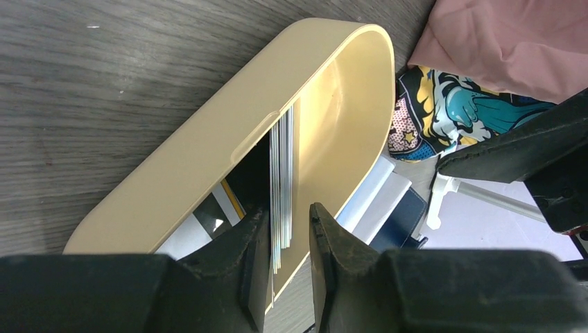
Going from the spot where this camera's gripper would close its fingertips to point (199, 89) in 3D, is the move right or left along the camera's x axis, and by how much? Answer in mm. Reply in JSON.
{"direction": "left", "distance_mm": 39}

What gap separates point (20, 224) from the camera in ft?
0.328

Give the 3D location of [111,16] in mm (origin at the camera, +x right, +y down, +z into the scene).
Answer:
(-59, -49, 96)

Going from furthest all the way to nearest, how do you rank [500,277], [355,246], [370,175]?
[370,175] → [355,246] → [500,277]

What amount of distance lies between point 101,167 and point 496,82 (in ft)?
0.850

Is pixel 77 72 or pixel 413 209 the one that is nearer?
pixel 77 72

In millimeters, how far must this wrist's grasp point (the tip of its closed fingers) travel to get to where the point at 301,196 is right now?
53

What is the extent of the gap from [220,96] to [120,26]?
0.042 metres

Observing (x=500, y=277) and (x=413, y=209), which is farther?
(x=413, y=209)

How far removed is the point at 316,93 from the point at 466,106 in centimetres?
23.8

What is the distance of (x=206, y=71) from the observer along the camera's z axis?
5.10 inches

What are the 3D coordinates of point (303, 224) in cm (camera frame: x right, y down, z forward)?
(0.6, 3.5, 19.0)

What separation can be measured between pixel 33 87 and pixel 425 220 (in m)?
0.806

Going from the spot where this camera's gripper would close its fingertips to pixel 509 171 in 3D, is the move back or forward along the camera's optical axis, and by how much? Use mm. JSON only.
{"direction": "forward", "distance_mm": 36}

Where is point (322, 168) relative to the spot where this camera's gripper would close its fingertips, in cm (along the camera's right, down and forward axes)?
(2.2, -1.8, 5.6)

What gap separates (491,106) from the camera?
0.302 metres

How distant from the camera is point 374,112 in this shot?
196 mm

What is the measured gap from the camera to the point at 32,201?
100 millimetres

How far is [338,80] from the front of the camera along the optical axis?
7.67 inches

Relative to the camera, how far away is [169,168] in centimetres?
11.1

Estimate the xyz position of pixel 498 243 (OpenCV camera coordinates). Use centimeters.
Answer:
(48.6, 17.7, 70.5)

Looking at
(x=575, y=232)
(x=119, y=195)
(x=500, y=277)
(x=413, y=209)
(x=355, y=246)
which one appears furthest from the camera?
(x=413, y=209)

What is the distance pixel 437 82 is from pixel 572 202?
18.2 centimetres

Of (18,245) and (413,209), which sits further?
(413,209)

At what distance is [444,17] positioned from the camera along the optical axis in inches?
10.03

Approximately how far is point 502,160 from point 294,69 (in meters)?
0.138

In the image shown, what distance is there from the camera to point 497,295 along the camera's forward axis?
0.101 ft
